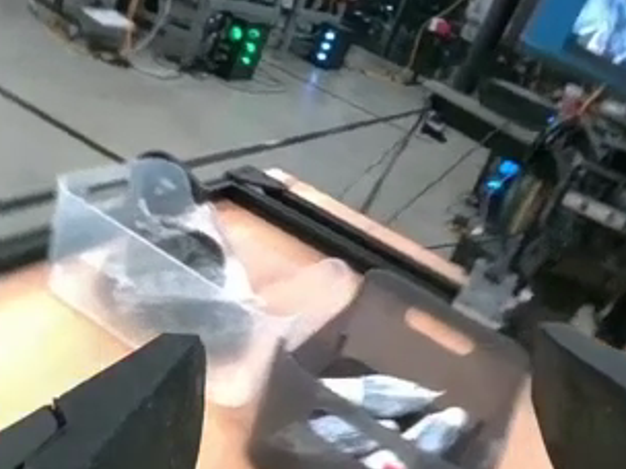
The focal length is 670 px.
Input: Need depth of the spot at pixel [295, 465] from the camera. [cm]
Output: ~39.4 centimetres
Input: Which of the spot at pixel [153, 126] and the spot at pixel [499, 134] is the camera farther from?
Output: the spot at pixel [153, 126]
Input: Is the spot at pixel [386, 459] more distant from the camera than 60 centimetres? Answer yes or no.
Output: no
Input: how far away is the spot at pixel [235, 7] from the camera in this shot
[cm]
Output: ~428.2 centimetres
